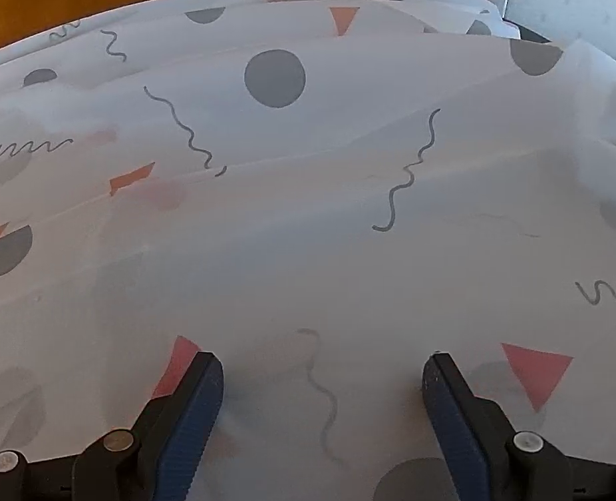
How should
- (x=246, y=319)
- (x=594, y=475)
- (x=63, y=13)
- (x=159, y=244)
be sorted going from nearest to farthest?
1. (x=594, y=475)
2. (x=246, y=319)
3. (x=159, y=244)
4. (x=63, y=13)

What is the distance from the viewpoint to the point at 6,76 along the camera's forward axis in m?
0.226

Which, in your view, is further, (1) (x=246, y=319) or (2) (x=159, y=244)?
(2) (x=159, y=244)

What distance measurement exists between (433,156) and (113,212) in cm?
15.0

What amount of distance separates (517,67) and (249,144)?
142 mm

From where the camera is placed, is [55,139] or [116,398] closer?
[116,398]

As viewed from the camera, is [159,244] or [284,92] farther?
[284,92]

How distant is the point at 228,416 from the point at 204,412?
17mm

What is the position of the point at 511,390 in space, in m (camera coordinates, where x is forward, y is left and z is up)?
(0.114, -0.065, -0.045)

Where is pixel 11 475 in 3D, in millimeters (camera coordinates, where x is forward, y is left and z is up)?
(57, 61, -45)

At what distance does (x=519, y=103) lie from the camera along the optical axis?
17.8 centimetres

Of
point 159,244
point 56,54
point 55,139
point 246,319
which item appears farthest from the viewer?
point 56,54

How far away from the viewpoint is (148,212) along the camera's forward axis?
168mm

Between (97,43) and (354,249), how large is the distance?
241 mm

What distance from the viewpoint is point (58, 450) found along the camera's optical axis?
100 mm

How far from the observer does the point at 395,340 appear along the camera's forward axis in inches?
5.06

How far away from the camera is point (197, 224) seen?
16.2 cm

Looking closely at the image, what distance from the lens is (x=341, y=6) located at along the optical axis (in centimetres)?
27.4

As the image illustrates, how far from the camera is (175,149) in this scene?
0.659 feet

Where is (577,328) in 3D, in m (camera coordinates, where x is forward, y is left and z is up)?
(0.127, -0.100, -0.029)

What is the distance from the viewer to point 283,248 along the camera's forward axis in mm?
153

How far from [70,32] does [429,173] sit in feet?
1.159

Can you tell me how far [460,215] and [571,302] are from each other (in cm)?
6.0
